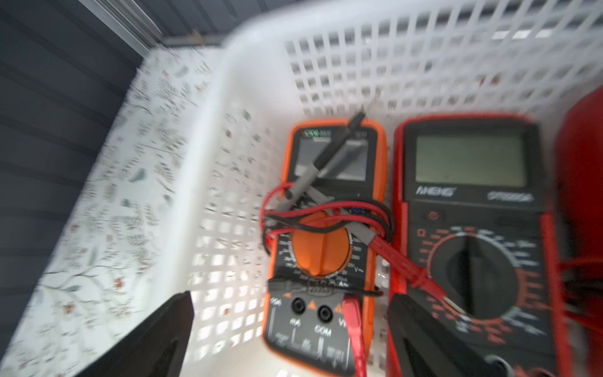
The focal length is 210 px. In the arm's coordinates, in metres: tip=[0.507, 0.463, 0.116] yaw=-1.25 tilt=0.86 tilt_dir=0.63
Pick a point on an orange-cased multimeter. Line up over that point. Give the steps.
Orange-cased multimeter: at (329, 259)
Going straight down, the gripper lands at: (319, 294)
Gap right in the picture ≈ 0.009 m
Gap up in the picture ≈ 0.020 m
Picture right, in the arm's axes = (cos(yaw), sin(yaw)) = (cos(-1.25), sin(-1.25)) = (0.315, -0.949)
Picture up, in the arm's axes = (-sin(yaw), cos(yaw)) = (0.949, 0.315)
Move = gap right · picture right + gap up · picture up = 0.009 · (0.315, -0.949) + 0.020 · (0.949, 0.315) = (0.022, -0.002) m
Target = tip + move = (0.507, 0.463) + (0.022, -0.002) = (0.529, 0.461) m
Length of the move = √(0.022² + (-0.002)²) = 0.022 m
Lined up to begin with (within 0.02 m)? 0.022 ≥ 0.02, so no
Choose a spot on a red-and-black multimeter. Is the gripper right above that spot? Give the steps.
Red-and-black multimeter: at (474, 221)
Going straight down, the gripper lands at: (319, 294)
Gap right in the picture ≈ 0.100 m
Gap up in the picture ≈ 0.042 m
Picture right, in the arm's axes = (cos(yaw), sin(yaw)) = (cos(-1.25), sin(-1.25)) = (0.315, -0.949)
Picture up, in the arm's axes = (-sin(yaw), cos(yaw)) = (0.949, 0.315)
Move = gap right · picture right + gap up · picture up = 0.100 · (0.315, -0.949) + 0.042 · (0.949, 0.315) = (0.071, -0.082) m
Target = tip + move = (0.507, 0.463) + (0.071, -0.082) = (0.578, 0.381) m
Length of the move = √(0.071² + (-0.082)²) = 0.108 m
Lined up (within 0.02 m)? 0.108 ≥ 0.02, so no
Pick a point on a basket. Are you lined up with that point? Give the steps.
Basket: at (512, 57)
Going straight down, the gripper lands at: (319, 294)
Gap right in the picture ≈ 0.134 m
Gap up in the picture ≈ 0.135 m
Picture right, in the arm's axes = (cos(yaw), sin(yaw)) = (cos(-1.25), sin(-1.25)) = (0.315, -0.949)
Picture up, in the arm's axes = (-sin(yaw), cos(yaw)) = (0.949, 0.315)
Move = gap right · picture right + gap up · picture up = 0.134 · (0.315, -0.949) + 0.135 · (0.949, 0.315) = (0.170, -0.085) m
Target = tip + move = (0.507, 0.463) + (0.170, -0.085) = (0.677, 0.378) m
Length of the move = √(0.170² + (-0.085)²) = 0.190 m
Lined up (within 0.02 m)? 0.190 ≥ 0.02, so no
